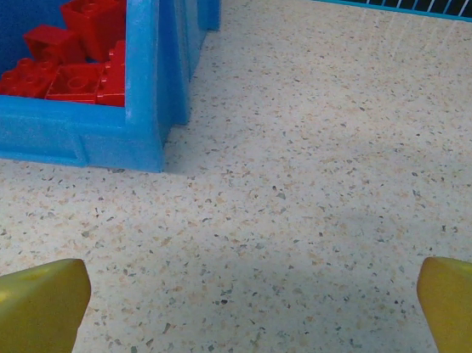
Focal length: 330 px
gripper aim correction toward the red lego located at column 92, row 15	Left: 117 millimetres, then up: 55 millimetres
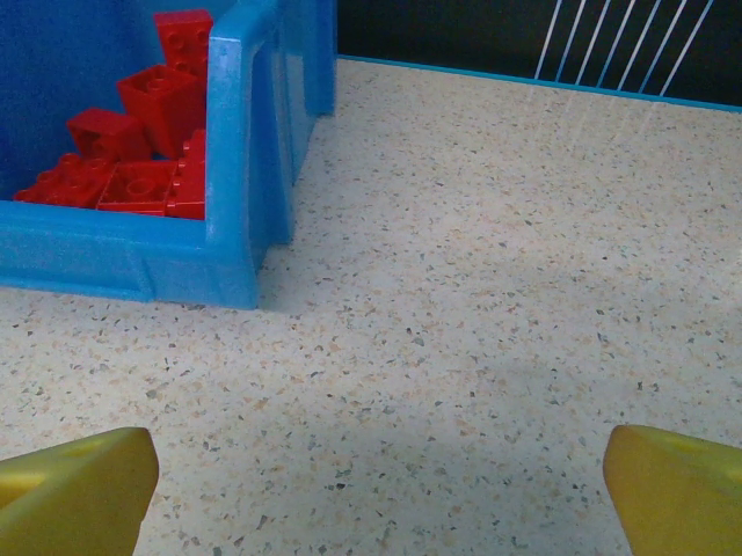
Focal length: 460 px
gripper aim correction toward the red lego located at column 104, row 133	Left: 144 millimetres, then up: 38 millimetres
